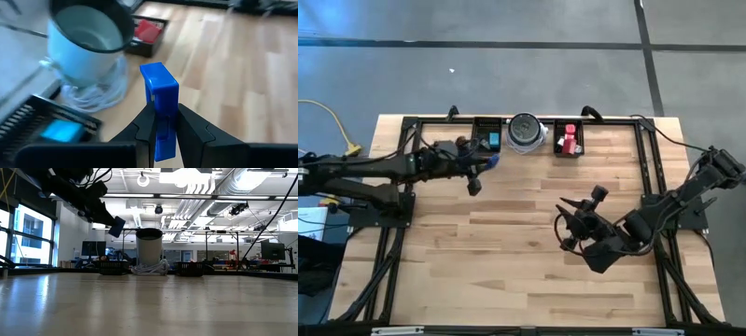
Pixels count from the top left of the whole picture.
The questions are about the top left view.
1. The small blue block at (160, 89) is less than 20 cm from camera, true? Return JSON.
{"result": true}
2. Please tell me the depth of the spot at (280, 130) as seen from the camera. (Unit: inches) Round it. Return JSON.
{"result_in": 10}
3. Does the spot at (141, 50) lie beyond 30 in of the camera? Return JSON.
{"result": false}
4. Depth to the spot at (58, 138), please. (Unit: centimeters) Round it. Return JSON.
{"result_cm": 24}
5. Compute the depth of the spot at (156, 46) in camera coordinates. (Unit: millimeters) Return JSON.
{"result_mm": 391}
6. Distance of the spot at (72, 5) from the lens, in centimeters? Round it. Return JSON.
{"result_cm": 22}
